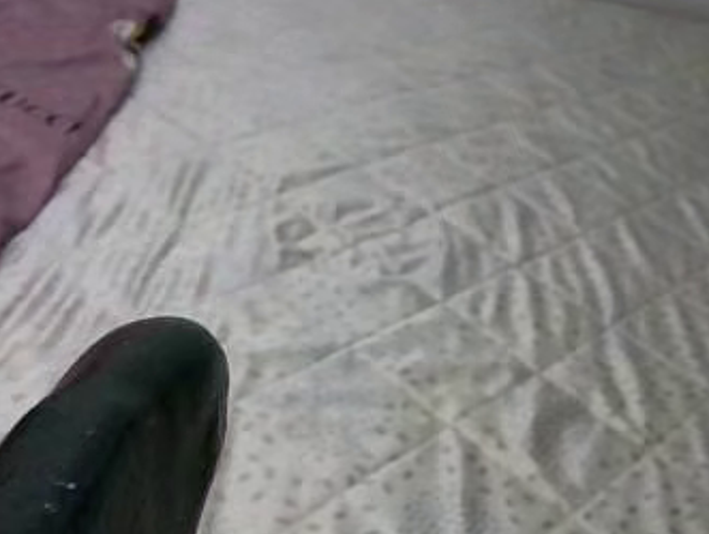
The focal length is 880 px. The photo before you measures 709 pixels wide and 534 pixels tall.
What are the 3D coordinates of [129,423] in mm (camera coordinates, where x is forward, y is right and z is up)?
(77, -19, -14)

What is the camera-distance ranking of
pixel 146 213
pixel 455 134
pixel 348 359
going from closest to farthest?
pixel 348 359
pixel 146 213
pixel 455 134

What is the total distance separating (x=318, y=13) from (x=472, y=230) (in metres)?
0.450

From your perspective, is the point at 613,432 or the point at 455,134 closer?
the point at 613,432

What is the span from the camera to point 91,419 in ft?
0.251

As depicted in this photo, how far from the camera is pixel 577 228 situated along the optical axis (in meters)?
0.767

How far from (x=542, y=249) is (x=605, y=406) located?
0.186 m

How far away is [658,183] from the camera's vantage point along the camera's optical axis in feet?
2.846

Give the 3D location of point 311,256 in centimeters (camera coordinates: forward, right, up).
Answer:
(67.1, -3.1, 0.7)

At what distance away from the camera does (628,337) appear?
64.7cm

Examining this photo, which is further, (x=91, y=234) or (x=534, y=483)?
(x=91, y=234)

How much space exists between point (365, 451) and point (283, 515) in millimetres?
68

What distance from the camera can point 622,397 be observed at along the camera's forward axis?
1.935ft

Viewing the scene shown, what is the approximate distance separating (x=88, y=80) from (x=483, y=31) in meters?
0.529

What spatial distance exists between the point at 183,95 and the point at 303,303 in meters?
0.316

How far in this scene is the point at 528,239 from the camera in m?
0.740

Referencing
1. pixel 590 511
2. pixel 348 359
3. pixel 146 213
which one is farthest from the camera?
pixel 146 213

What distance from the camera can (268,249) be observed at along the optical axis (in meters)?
0.668

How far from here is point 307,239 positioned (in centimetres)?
68.9

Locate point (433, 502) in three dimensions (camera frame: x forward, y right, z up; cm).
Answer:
(48.9, 4.6, -13.6)

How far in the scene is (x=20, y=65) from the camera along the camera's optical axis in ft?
2.620

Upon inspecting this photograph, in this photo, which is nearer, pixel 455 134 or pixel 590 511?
pixel 590 511

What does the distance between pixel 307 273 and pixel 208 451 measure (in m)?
0.553
